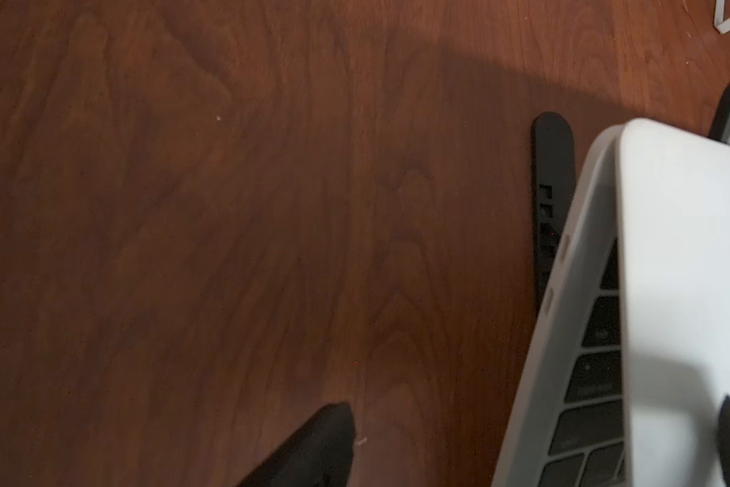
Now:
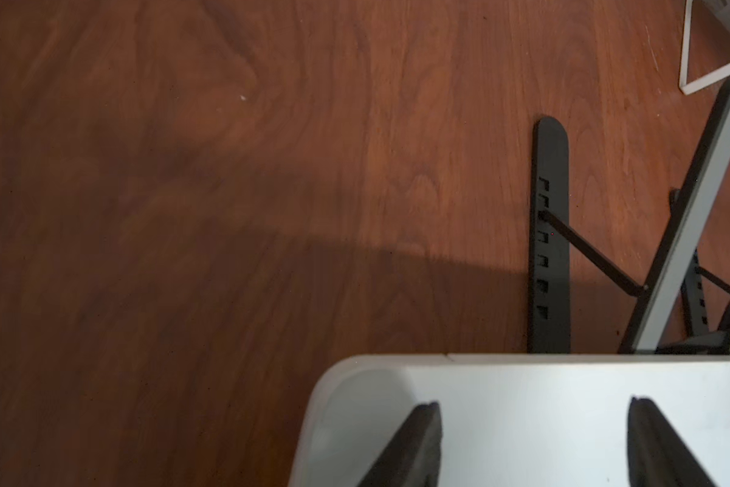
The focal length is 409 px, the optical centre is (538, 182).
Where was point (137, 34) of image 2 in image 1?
[108, 71]
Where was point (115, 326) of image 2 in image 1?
[121, 353]
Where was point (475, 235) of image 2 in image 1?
[474, 224]
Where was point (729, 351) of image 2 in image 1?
moved
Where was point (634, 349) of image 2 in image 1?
moved
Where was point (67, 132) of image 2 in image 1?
[54, 178]
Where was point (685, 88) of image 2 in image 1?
[722, 26]
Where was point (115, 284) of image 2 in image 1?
[117, 315]
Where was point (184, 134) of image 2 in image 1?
[165, 163]
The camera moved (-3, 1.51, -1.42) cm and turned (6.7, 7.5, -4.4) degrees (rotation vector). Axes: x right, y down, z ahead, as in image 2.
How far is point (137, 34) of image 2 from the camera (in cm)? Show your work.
Same point in image 1: (108, 71)
Lens distortion: small, but non-square pixels can throw off triangulation
Depth by eye ~ 14.7 cm
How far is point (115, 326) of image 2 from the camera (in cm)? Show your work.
Same point in image 1: (121, 353)
Lens distortion: small, but non-square pixels can throw off triangulation
Depth by eye ~ 12.2 cm
